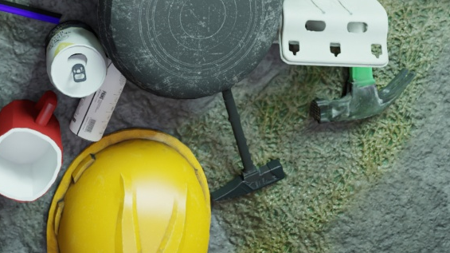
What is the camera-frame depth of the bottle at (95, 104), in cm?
86.2
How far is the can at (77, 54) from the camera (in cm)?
80.4
